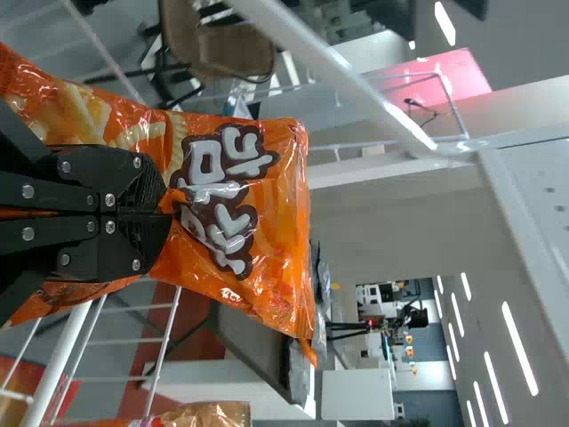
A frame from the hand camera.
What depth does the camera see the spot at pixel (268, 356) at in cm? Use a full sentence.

In this image, the depth of the spot at pixel (268, 356) is roughly 112.9 cm.

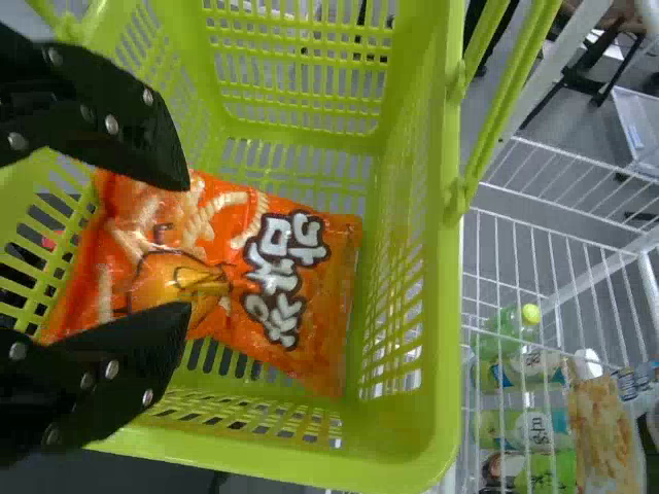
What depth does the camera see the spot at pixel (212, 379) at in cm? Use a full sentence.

In this image, the depth of the spot at pixel (212, 379) is roughly 33.3 cm.

